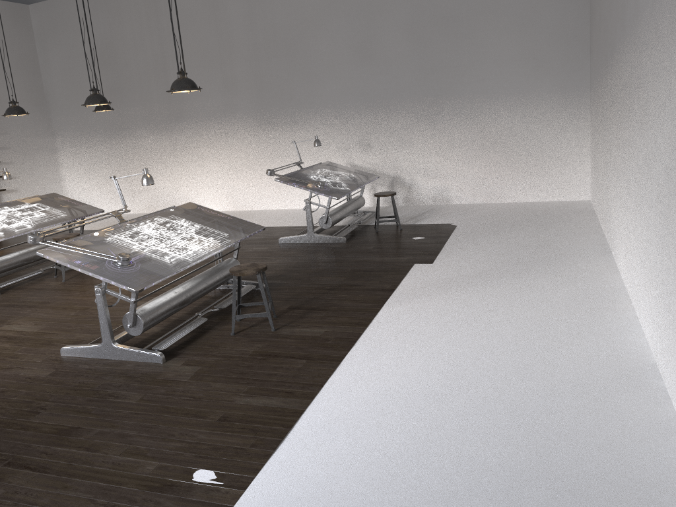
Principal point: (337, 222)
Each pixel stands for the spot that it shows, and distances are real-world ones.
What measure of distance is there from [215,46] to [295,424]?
871 cm

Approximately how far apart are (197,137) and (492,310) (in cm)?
781

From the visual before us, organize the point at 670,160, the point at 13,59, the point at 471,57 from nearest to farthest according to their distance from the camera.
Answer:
the point at 670,160 < the point at 471,57 < the point at 13,59

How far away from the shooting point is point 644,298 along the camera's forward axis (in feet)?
13.5

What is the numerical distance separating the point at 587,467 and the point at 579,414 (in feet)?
1.58

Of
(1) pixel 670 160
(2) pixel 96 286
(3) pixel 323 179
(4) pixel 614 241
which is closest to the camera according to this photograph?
(1) pixel 670 160

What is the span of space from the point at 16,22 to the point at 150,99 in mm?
3131

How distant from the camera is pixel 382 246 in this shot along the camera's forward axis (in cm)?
735

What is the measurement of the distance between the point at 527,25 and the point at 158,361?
7.36 m

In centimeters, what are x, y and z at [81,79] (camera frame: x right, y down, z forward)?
(-516, -288, 1175)

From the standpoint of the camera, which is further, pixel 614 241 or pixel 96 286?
pixel 614 241

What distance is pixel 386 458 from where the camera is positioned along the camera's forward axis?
9.74 feet

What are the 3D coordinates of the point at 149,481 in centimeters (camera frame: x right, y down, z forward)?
(-95, 131, 295)

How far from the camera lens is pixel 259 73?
34.3 feet

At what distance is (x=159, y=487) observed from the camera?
2899 millimetres

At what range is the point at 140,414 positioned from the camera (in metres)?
3.64

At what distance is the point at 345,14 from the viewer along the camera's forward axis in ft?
32.0

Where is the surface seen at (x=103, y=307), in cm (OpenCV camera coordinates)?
(-179, 64, 446)

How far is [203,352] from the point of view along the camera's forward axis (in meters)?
4.51

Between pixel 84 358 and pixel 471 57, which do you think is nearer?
pixel 84 358

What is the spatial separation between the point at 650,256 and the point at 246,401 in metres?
2.78

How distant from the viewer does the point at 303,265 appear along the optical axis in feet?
22.3

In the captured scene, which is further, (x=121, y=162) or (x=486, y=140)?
(x=121, y=162)
